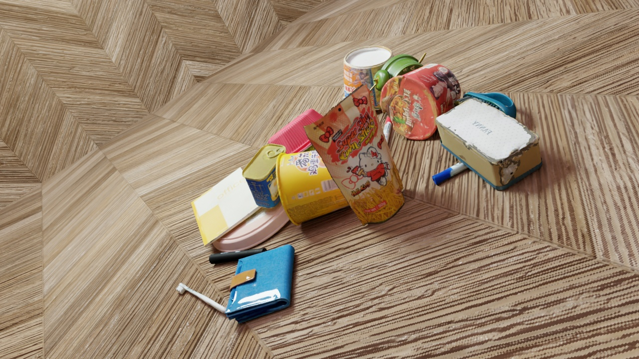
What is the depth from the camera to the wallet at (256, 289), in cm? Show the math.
Edges: (291, 245), (227, 317)
Actual span across the line of sight ≈ 15.6 cm
Apparent span = √((291 − 227)² + (317 − 245)²) = 96 px
Focal length ≈ 460 px
Depth = focal length × actual span / apparent span = 460 × 15.6 / 96 = 74.8 cm
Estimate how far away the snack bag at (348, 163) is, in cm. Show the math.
Edges: (334, 106), (397, 212)
Actual span across the line of sight ≈ 19.8 cm
Apparent span = √((397 − 334)² + (212 − 106)²) = 123 px
Depth = focal length × actual span / apparent span = 460 × 19.8 / 123 = 74.0 cm
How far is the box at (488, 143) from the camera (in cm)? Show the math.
Edges: (450, 109), (531, 173)
Actual span across the line of sight ≈ 16.5 cm
Apparent span = √((531 − 450)² + (173 − 109)²) = 103 px
Depth = focal length × actual span / apparent span = 460 × 16.5 / 103 = 73.7 cm
